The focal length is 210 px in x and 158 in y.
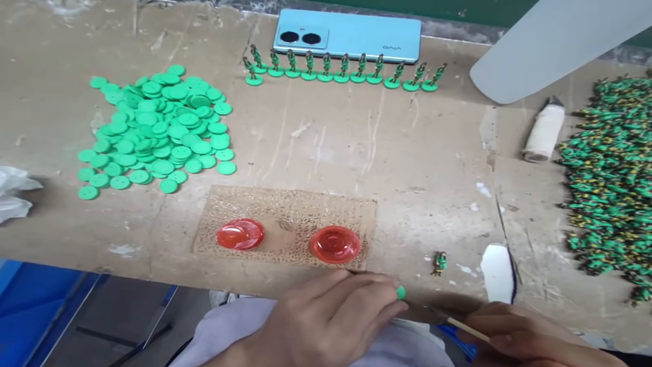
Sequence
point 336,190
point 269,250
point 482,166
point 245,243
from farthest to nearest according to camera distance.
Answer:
point 482,166, point 336,190, point 269,250, point 245,243

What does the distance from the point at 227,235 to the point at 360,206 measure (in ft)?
0.396

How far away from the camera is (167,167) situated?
0.197 meters

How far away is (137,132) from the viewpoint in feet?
0.650

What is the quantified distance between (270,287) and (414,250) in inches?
5.52

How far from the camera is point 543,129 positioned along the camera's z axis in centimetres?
23.6

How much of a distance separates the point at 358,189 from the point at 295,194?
0.063 m

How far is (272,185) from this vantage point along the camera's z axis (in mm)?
205

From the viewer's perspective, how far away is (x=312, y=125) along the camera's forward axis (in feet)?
0.762

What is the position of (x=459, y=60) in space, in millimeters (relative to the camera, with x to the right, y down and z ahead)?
(152, -183, 273)

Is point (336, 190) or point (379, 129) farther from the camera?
point (379, 129)

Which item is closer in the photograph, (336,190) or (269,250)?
(269,250)

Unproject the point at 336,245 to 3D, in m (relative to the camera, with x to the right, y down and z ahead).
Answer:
(0.009, 0.075, 0.186)

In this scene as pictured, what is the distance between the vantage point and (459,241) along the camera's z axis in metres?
0.201

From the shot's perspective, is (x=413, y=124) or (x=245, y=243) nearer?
(x=245, y=243)

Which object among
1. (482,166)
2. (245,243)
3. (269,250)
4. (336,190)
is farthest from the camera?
(482,166)

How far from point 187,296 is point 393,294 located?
2.972 ft

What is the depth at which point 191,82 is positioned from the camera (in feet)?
0.759

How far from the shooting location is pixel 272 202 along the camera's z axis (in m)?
0.196

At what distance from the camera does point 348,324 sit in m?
0.112

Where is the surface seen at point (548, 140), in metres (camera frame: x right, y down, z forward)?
(0.221, -0.055, 0.232)

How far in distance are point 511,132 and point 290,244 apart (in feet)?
0.911

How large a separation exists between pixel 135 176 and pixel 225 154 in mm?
90
